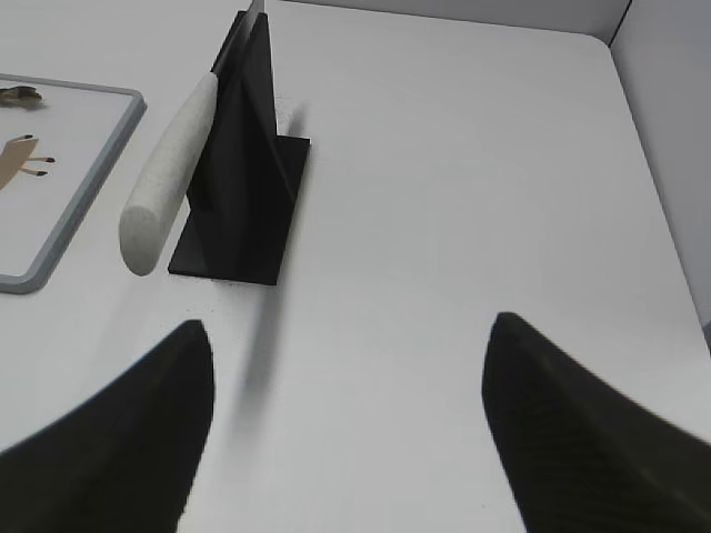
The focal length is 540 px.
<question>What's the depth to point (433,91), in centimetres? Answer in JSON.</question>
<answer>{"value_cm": 53.9}</answer>
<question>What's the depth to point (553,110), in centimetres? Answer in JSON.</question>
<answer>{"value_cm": 53.1}</answer>
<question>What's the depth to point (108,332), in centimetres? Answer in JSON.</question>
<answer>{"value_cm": 36.0}</answer>
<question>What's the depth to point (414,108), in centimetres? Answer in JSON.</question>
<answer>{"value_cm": 52.2}</answer>
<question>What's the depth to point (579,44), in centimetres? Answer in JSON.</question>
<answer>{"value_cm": 60.6}</answer>
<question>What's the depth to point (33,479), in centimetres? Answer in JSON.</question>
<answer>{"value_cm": 6.5}</answer>
